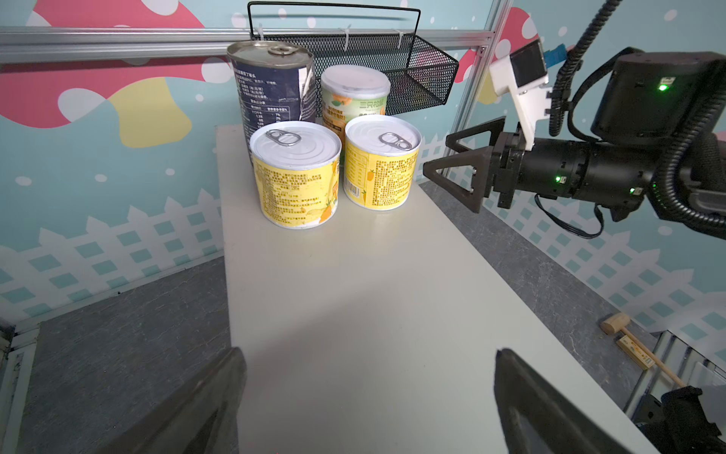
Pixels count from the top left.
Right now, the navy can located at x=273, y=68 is 21.9 cm from the gripper tips.
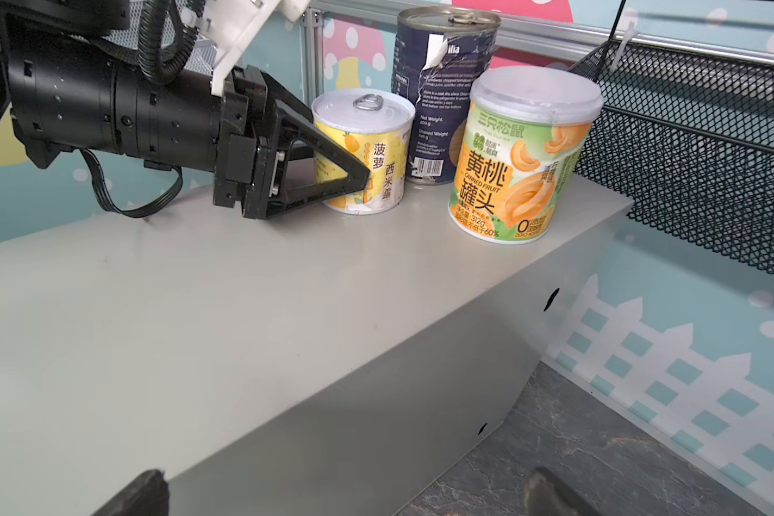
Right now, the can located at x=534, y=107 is 21.1 cm from the gripper tips.
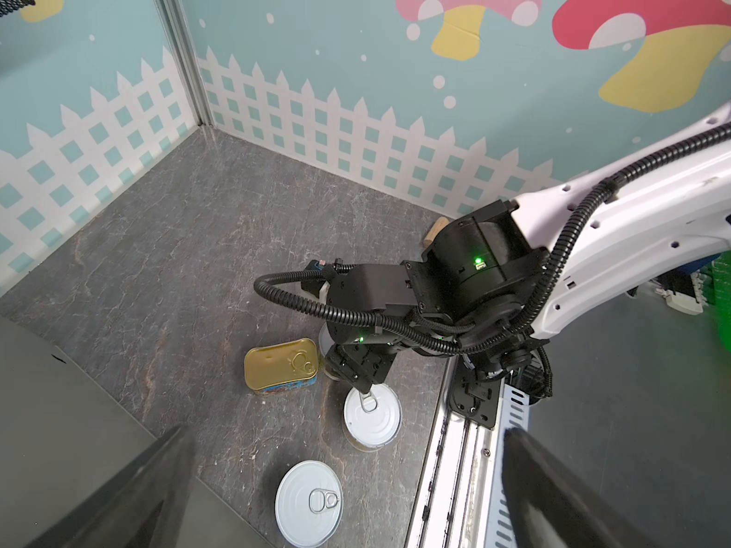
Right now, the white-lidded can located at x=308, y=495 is 31.8 cm from the gripper tips.
